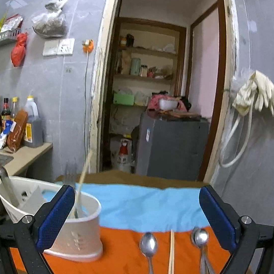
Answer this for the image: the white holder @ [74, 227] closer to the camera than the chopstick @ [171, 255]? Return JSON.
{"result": true}
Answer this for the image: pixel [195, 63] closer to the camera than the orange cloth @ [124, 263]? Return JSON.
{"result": false}
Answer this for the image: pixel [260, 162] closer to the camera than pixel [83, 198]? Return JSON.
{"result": false}
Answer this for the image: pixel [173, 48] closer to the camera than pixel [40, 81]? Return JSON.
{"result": false}
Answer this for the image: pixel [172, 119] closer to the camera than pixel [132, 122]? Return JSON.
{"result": true}
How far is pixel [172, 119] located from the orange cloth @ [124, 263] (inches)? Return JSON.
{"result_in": 41.5}
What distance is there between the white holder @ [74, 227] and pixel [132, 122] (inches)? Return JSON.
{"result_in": 73.7}
